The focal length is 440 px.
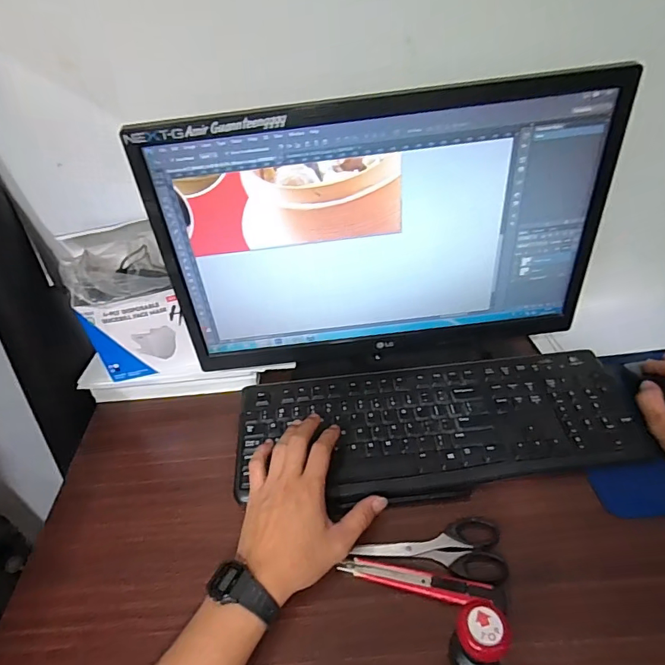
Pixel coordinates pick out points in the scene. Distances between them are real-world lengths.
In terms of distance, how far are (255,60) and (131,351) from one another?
0.36m

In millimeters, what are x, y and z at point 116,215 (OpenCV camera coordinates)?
(-254, -137, 513)

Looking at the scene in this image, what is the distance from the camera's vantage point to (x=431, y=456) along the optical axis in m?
0.48

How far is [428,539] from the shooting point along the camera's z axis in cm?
43.0

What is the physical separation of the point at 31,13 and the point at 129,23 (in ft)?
0.27

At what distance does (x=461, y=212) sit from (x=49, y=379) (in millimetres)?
538

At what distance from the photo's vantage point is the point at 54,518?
0.47 metres

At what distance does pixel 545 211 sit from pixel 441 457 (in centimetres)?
27.2

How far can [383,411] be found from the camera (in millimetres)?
518

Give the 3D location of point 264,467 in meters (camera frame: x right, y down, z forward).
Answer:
(-0.070, 0.137, 0.449)

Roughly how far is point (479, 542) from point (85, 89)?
58.3 centimetres

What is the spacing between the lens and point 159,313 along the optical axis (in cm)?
51.5

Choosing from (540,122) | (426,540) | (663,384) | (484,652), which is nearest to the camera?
(484,652)

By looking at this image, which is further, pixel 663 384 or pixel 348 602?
pixel 663 384

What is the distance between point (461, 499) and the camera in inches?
17.97

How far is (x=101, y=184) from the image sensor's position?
1.617ft

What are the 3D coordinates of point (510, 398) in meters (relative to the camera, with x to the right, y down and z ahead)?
(0.208, 0.076, 0.522)

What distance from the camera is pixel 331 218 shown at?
427 millimetres

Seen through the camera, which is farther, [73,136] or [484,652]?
[73,136]

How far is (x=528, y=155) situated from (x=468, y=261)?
0.380 feet

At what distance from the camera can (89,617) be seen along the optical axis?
404mm

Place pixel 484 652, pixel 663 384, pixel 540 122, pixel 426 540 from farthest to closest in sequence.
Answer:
pixel 663 384, pixel 426 540, pixel 540 122, pixel 484 652

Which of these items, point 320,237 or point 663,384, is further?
point 663,384
